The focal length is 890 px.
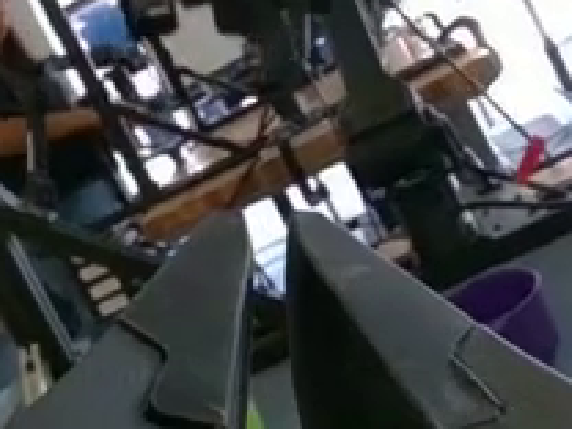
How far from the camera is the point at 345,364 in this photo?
0.081 metres

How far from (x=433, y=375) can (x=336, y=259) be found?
2.4 cm

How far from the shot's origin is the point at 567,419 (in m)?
0.065

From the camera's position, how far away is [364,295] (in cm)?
8.3

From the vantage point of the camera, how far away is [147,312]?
79 millimetres

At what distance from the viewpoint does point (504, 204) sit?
0.840 metres

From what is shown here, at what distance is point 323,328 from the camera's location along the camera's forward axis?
0.089m

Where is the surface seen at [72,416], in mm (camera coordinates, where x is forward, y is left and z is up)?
(62, 15, -14)

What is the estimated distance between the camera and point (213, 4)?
0.539 metres

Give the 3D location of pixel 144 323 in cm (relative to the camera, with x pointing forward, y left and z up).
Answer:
(7.6, 1.2, -0.9)

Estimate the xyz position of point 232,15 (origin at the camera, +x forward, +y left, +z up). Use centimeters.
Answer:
(52.9, 3.3, 12.1)

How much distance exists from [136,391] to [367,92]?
0.686m

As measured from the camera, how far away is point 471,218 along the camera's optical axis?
81.2 cm

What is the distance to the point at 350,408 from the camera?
0.080 metres
